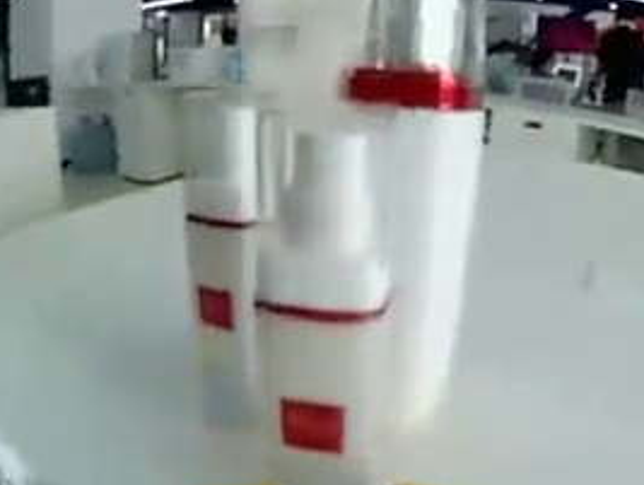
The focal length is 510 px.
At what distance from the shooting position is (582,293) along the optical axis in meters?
0.296

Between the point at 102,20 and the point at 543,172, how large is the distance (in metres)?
4.428

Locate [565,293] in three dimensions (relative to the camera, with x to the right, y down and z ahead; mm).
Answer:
(156, 31, 296)

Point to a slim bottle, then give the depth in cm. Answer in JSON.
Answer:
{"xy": [220, 269], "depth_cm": 15.5}

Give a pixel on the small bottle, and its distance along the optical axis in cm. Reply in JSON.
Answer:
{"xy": [319, 334], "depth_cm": 10.0}

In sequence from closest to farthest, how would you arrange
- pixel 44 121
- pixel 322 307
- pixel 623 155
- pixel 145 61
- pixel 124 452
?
pixel 322 307 < pixel 124 452 < pixel 44 121 < pixel 623 155 < pixel 145 61

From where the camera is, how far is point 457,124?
0.136m

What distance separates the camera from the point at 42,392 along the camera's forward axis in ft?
0.619

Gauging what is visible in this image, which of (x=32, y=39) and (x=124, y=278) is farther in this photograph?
(x=32, y=39)

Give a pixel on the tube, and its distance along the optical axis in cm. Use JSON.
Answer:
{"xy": [293, 3], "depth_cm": 15.8}

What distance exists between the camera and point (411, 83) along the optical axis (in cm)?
13.7

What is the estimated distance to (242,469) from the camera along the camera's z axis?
0.519ft

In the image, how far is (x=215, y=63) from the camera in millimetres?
3265

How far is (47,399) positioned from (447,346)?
0.165 metres

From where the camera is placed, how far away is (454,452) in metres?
0.167

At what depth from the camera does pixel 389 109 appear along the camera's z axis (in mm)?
140

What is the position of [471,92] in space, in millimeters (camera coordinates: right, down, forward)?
(43, -44, 139)

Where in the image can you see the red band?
(413, 88)

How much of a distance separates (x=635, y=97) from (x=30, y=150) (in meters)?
3.378

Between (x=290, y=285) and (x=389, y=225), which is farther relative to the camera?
(x=389, y=225)

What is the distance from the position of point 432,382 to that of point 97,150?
4.251m
